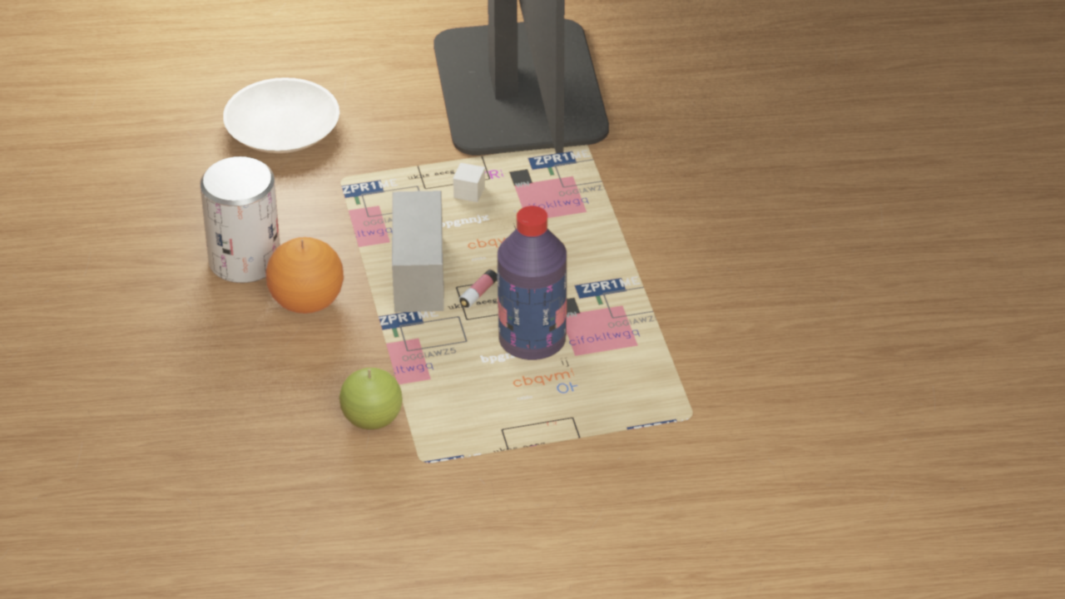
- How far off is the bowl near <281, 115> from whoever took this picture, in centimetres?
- approximately 295 centimeters
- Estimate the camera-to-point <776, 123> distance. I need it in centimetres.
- approximately 294 centimeters
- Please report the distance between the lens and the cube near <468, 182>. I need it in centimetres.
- approximately 283 centimeters
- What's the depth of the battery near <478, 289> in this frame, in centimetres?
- approximately 272 centimeters
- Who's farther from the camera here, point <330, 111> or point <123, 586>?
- point <330, 111>
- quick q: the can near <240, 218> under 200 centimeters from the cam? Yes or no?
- no
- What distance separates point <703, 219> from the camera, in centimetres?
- approximately 282 centimeters
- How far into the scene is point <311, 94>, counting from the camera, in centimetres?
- approximately 295 centimeters
